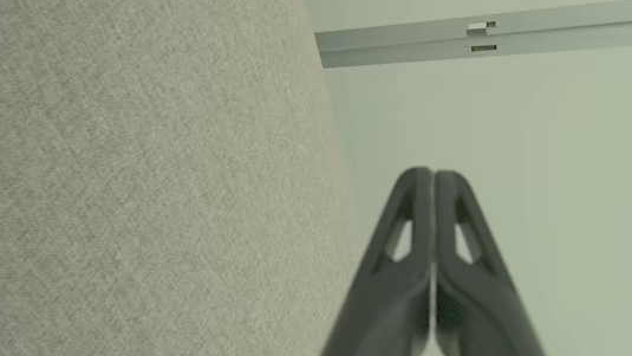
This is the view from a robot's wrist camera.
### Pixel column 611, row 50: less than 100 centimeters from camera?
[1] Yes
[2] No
[1] Yes

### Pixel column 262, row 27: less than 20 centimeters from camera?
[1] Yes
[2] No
[2] No

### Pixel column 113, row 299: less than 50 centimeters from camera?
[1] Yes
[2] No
[1] Yes

